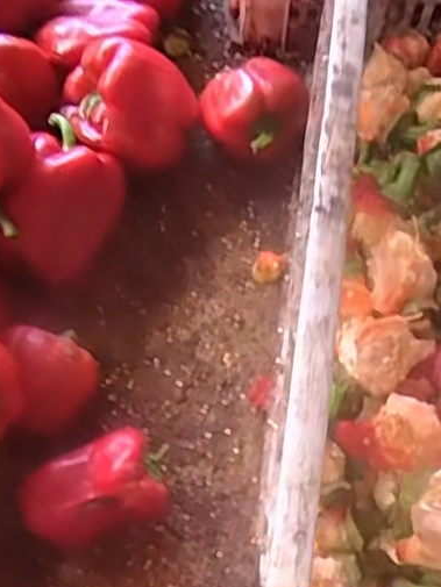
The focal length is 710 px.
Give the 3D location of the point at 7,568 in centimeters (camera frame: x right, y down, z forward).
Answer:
(-15.6, 20.2, 51.6)

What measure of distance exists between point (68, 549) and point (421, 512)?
0.30 m

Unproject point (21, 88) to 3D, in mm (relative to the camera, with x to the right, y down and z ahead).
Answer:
(-163, -168, 589)

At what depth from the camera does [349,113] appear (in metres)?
0.34

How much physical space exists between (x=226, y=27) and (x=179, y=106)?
13.9 centimetres

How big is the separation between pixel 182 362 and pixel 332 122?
0.30m

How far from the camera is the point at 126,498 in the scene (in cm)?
53.9

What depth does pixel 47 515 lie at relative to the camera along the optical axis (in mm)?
526

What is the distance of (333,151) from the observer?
0.33 meters

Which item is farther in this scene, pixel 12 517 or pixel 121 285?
pixel 121 285

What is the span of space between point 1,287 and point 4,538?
7.40 inches

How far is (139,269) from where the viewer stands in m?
0.60

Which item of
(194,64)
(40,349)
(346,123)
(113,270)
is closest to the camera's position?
(346,123)

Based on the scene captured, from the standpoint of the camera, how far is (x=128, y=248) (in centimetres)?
60.6

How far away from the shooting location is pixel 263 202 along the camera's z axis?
622mm

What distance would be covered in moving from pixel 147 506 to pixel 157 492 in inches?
0.53

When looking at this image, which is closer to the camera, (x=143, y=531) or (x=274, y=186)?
(x=143, y=531)

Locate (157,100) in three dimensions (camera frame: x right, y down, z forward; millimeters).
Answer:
(-50, -154, 572)

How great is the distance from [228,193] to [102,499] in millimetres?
279

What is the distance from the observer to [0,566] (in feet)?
1.69

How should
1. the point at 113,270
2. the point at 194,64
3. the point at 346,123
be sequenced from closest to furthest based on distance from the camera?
1. the point at 346,123
2. the point at 113,270
3. the point at 194,64

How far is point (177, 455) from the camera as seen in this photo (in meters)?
0.56

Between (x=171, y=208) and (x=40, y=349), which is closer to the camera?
(x=40, y=349)
